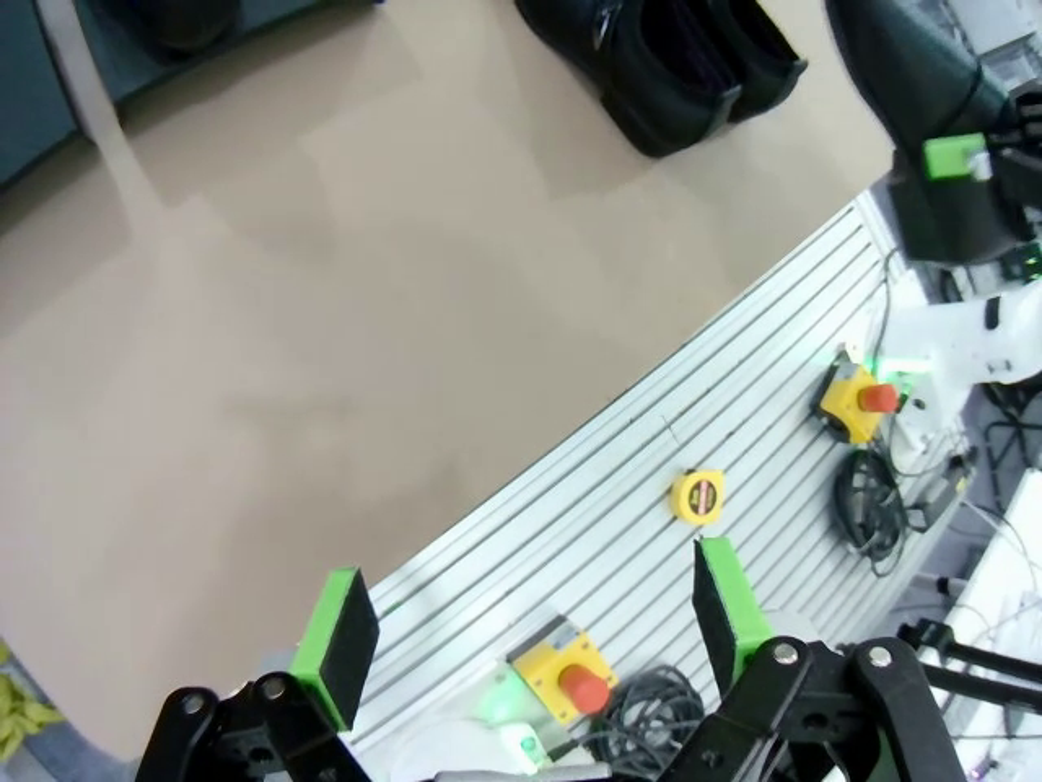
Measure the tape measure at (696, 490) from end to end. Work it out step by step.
Real size ≈ 5.9 cm
Endpoints: (696, 471), (696, 525)
Apparent size = 525 - 471 = 54 px
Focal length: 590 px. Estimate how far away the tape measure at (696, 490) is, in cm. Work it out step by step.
Depth = focal length × real size / apparent size = 590 × 5.9 / 54 = 64.5 cm
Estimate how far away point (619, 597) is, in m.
0.610
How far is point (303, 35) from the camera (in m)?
0.372
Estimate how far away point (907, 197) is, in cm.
30.3
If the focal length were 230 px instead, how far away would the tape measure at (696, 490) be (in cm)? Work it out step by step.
Depth = focal length × real size / apparent size = 230 × 5.9 / 54 = 25.1 cm
